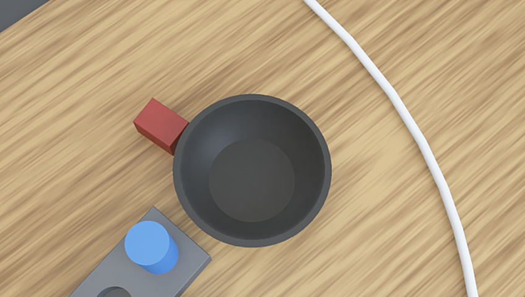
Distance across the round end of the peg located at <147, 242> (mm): 22 millimetres
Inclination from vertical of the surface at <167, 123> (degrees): 90°
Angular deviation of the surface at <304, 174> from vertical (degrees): 43°
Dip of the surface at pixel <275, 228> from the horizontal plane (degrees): 51°
